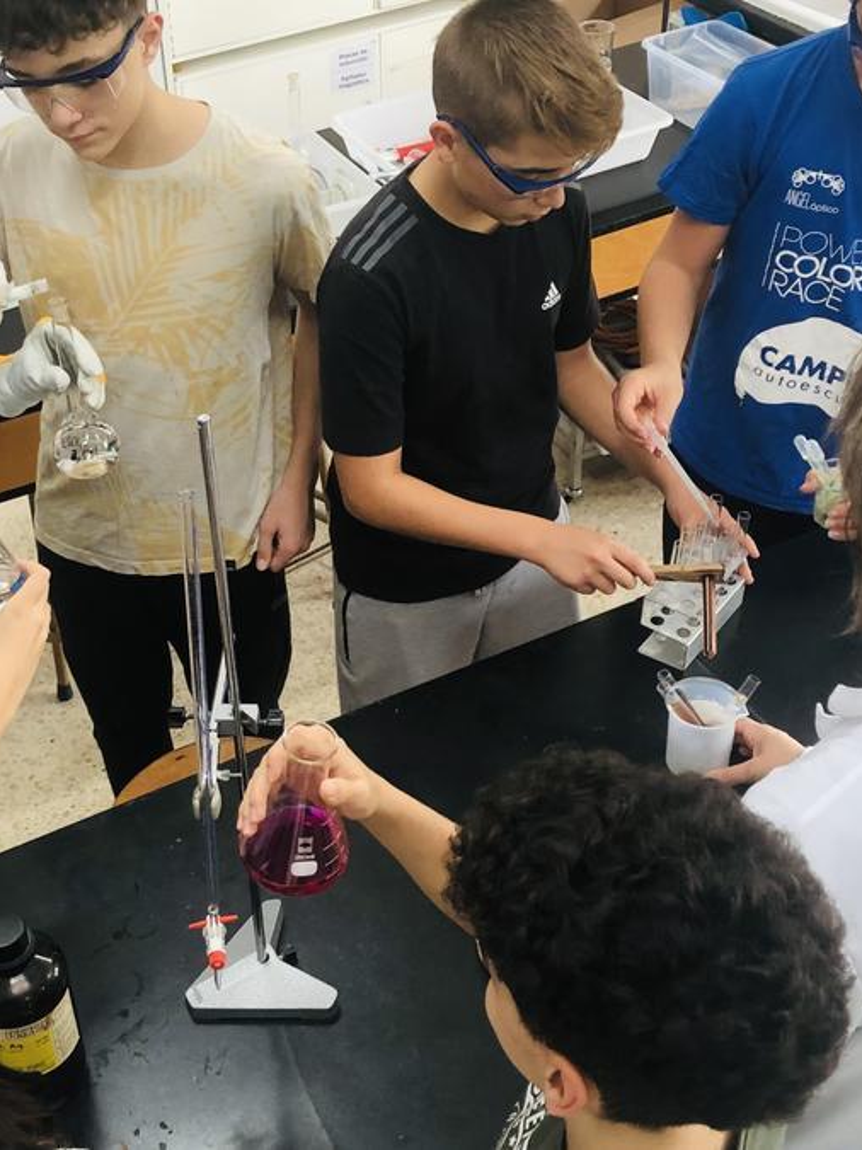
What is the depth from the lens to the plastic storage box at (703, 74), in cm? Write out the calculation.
Opposite edges: (736, 26), (657, 106)
Real span parallel to the image plane ≈ 25.6 cm
Span in pixels = √((736 - 657)² + (106 - 26)²) = 112 px
Focal length ≈ 1410 px
Distance from the camera = focal length · real span / span in pixels = 1410 · 25.6 / 112 = 322.3 cm
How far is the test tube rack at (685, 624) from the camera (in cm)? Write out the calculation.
Opposite edges: (642, 603), (743, 603)
Real span parallel to the image plane ≈ 13.0 cm
Span in pixels = 743 - 642 = 101 px
Distance from the camera = focal length · real span / span in pixels = 1410 · 13.0 / 101 = 181.5 cm
